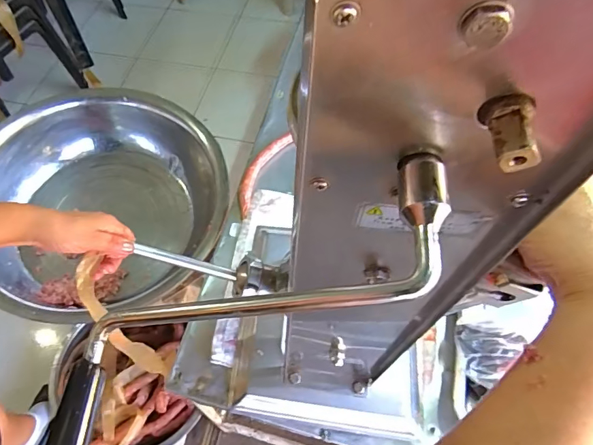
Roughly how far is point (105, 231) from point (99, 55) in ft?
5.630

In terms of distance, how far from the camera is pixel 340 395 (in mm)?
627

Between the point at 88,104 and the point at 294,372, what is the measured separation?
837 mm

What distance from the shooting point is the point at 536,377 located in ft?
0.834

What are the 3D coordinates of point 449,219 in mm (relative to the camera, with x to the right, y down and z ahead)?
(84, -1, 260)

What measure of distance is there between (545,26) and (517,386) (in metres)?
0.188

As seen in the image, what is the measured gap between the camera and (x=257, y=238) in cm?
75.7

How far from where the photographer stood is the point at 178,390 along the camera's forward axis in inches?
24.91

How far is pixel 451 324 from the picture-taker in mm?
661

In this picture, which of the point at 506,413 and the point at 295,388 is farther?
the point at 295,388

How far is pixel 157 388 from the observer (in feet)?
3.613

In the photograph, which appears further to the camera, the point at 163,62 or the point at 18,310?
the point at 163,62

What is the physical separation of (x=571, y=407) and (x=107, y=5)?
2450 millimetres

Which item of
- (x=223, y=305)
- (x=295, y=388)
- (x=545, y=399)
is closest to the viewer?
(x=223, y=305)

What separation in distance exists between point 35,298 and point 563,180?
3.103 feet

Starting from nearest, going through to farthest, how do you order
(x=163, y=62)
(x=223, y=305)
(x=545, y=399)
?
(x=223, y=305) → (x=545, y=399) → (x=163, y=62)

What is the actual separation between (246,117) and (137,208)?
105.1cm

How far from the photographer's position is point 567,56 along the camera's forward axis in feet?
0.552

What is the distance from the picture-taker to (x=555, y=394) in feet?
0.808

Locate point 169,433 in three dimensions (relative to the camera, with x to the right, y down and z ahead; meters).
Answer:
(-0.331, 0.540, 1.075)

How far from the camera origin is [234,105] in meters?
1.977

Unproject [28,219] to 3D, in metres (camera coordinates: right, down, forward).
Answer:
(-0.292, -0.003, 0.437)

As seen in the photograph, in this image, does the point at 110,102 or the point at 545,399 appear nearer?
the point at 545,399
